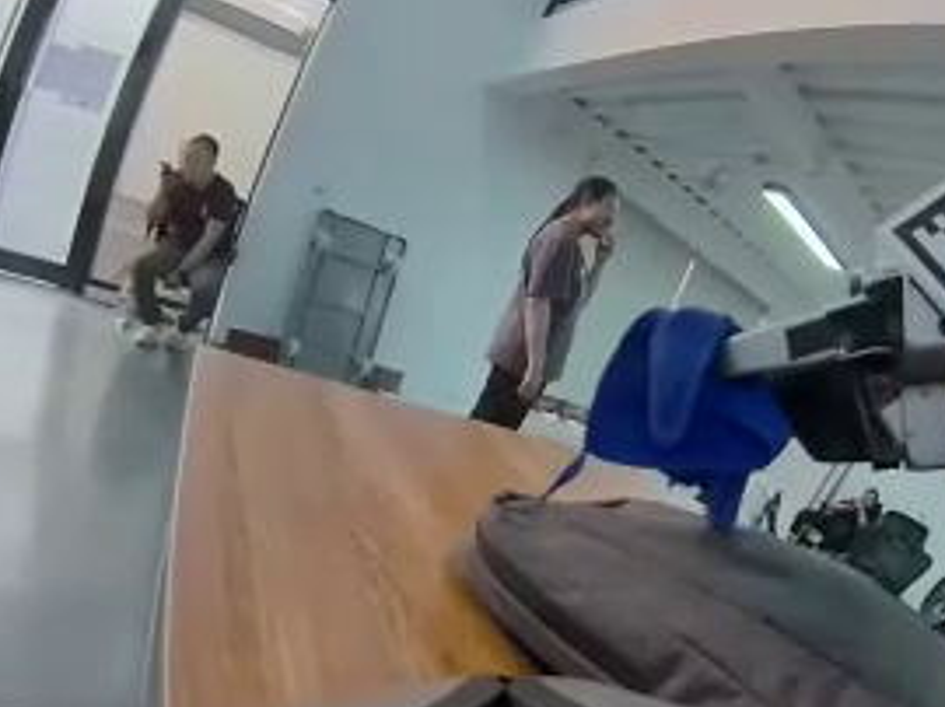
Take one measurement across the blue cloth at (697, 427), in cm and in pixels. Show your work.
Real span ≈ 11.6 cm
Opposite edges: (598, 384), (771, 459)
Apparent span = √((771 - 598)² + (459 - 384)²) = 189 px
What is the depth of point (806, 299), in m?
5.814
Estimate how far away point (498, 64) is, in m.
3.495
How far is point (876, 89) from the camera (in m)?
1.895
